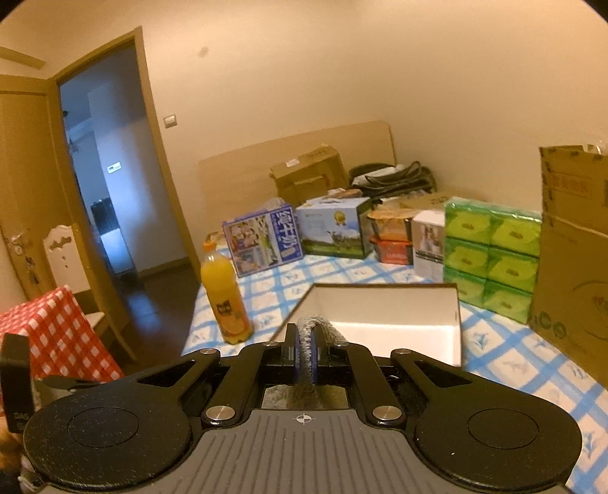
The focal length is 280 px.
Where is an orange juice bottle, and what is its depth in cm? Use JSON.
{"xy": [218, 275], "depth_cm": 66.7}
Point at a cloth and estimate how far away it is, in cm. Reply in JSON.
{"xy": [501, 349], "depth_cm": 47.2}
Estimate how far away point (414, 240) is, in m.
0.799
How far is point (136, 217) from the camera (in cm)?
274.9
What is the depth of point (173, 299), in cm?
230.7
